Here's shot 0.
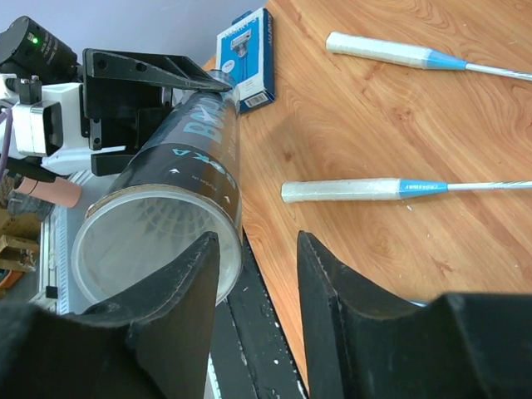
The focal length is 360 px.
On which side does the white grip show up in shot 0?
right
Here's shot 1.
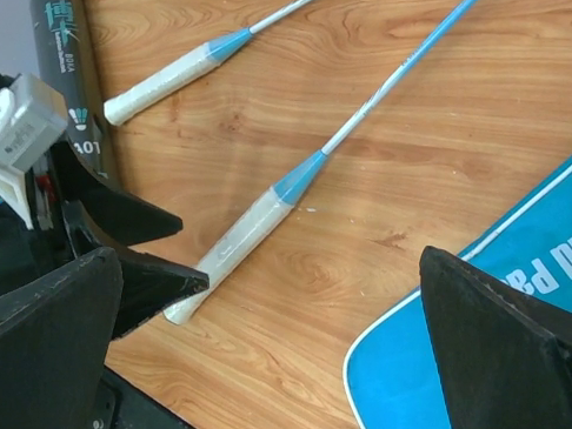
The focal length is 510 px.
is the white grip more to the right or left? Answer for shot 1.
left
